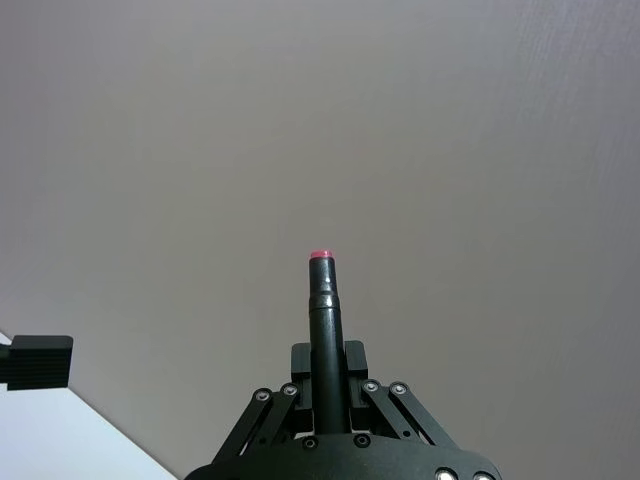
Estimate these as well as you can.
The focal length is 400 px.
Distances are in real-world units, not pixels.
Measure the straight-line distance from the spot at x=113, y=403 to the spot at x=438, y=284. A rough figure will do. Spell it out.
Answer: Thirty-six centimetres
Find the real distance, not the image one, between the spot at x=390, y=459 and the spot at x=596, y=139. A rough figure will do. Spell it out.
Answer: Twenty-two centimetres
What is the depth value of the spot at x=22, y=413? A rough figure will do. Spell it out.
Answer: Thirty-seven centimetres
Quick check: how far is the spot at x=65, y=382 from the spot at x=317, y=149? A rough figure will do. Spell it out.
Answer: Twenty-three centimetres
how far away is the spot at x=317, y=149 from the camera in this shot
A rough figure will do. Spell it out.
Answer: Thirty-one centimetres
